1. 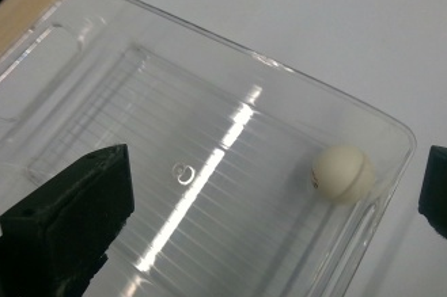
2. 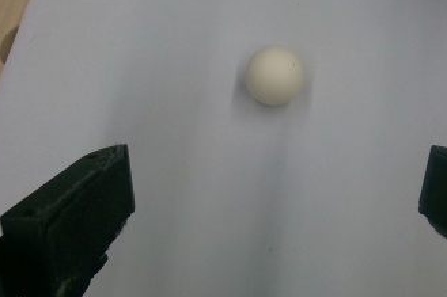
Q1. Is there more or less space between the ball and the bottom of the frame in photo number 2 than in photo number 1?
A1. more

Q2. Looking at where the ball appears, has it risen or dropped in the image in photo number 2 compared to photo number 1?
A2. risen

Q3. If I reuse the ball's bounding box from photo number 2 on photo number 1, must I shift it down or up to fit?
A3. down

